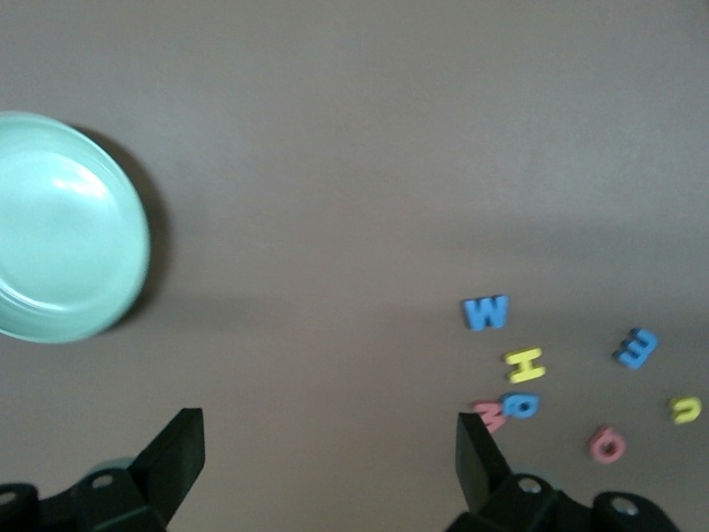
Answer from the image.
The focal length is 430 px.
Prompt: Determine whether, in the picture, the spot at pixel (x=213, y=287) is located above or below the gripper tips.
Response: In the picture, the spot at pixel (x=213, y=287) is above the gripper tips.

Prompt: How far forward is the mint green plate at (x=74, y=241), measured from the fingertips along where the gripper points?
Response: 23.6 cm in the pointing direction.

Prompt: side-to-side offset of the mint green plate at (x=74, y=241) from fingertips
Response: 25.2 cm to the left to line up with the mint green plate at (x=74, y=241).

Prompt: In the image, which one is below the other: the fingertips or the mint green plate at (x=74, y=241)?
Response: The fingertips appear below the mint green plate at (x=74, y=241) in the image.

